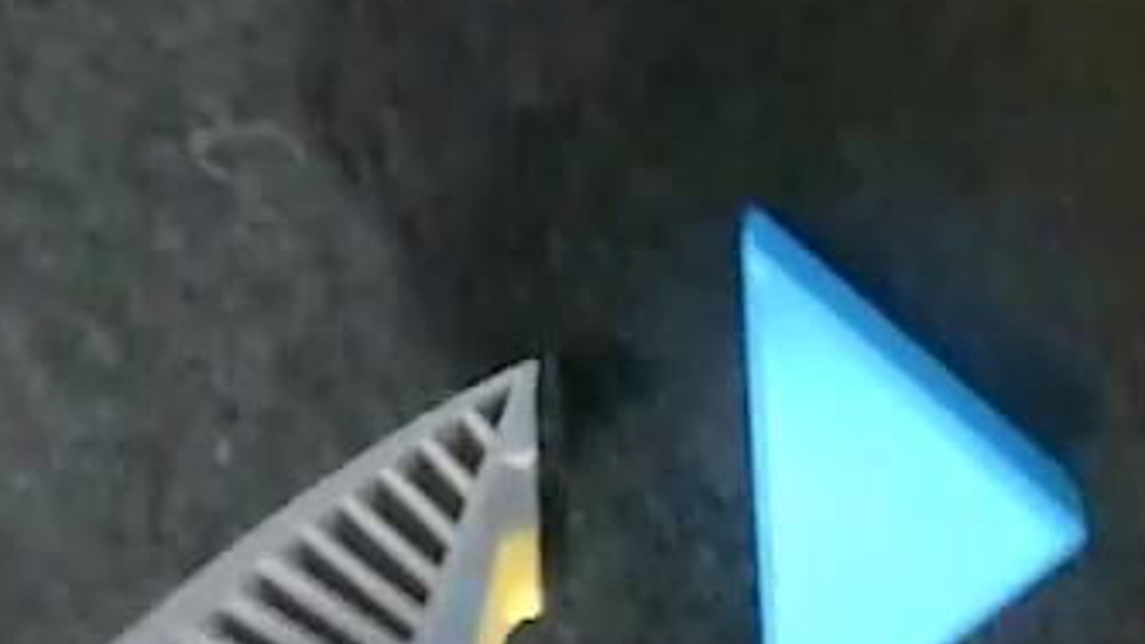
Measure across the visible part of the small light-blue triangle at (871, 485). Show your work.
Physical size ≈ 2.5 cm
Edges: (751, 492), (1069, 474)
Size in pixels = √((1069 − 751)² + (492 − 474)²) = 319 px
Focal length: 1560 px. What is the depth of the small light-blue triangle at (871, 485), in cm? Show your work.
Depth = focal length × physical size ÷ size in pixels = 1560 × 2.5 ÷ 319 = 12.2 cm
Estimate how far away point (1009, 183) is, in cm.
11.3
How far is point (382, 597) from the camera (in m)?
0.099
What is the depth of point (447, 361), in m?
0.119
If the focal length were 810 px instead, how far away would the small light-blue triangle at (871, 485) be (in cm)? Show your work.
Depth = focal length × physical size ÷ size in pixels = 810 × 2.5 ÷ 319 = 6.3 cm
